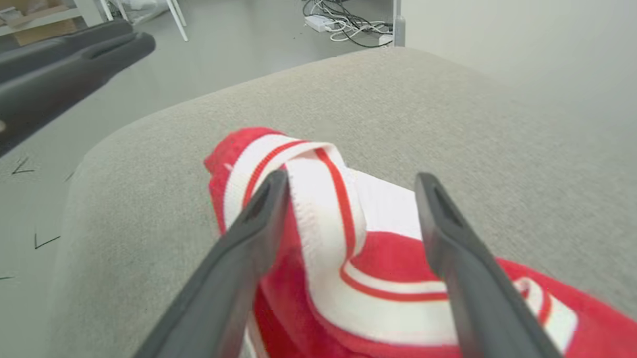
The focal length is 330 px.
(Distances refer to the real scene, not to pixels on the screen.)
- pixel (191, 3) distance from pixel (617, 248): 298.9 cm.
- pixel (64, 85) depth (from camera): 14.3 cm.
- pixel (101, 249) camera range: 26.9 cm.
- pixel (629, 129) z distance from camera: 46.1 cm.
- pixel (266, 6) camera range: 217.4 cm.
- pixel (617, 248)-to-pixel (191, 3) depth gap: 235.9 cm.
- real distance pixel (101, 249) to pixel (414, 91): 33.3 cm.
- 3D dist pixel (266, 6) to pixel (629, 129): 220.5 cm.
